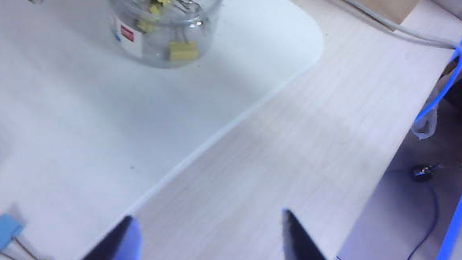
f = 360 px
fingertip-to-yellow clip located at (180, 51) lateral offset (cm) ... left: 5.2
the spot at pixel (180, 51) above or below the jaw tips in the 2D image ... above
